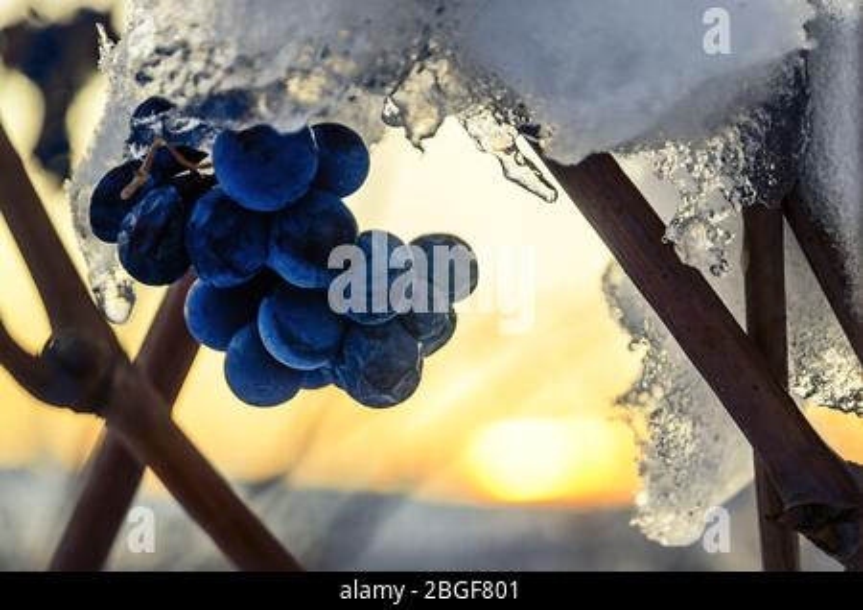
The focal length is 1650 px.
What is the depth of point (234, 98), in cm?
20.2
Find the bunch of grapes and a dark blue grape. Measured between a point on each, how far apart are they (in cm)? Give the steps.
Bunch of grapes: pixel (282, 259), depth: about 22.2 cm
Dark blue grape: pixel (265, 165), depth: about 21.5 cm
Offset across the image: about 1.2 cm
Depth offset = 22.2 - 21.5 = 0.7 cm
Total distance = sqrt(offset across the image^2 + depth offset^2) = sqrt(1.2^2 + 0.7^2) = 1.4 cm
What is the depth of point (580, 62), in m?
0.21
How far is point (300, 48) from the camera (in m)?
0.20
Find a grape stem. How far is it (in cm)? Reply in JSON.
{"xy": [150, 165], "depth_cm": 23.2}
